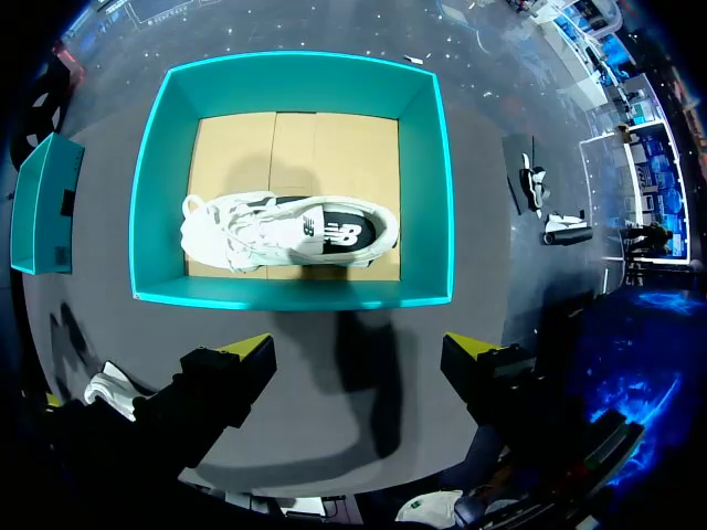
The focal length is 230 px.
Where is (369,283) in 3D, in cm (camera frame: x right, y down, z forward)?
(2.0, 4.1, 34.3)

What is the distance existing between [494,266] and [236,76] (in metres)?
0.564

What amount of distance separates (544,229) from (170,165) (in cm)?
221.3

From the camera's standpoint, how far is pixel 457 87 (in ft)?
4.239

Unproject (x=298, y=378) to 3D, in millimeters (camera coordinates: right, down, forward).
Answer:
(-97, 209, 352)

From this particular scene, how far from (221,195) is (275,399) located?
35.5cm

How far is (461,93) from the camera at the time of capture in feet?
4.255

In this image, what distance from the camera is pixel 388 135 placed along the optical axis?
0.364 metres

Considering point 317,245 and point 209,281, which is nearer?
point 317,245

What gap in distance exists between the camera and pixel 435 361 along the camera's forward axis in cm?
40.8

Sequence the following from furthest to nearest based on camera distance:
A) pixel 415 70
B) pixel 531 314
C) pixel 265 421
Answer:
pixel 531 314, pixel 265 421, pixel 415 70

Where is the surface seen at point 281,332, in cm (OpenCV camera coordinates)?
(-11.8, 12.2, 34.4)

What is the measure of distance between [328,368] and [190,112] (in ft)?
1.594

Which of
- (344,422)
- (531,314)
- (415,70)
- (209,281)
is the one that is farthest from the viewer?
(531,314)

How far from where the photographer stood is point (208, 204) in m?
0.252

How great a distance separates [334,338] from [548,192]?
2.123 metres

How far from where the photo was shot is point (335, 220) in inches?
11.97

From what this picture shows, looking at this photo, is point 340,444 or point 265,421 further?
point 340,444

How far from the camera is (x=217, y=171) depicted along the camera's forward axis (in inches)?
12.07

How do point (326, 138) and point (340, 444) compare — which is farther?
point (340, 444)

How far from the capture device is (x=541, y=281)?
58.48 inches

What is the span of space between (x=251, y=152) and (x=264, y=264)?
0.193 m

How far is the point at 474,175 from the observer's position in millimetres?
413
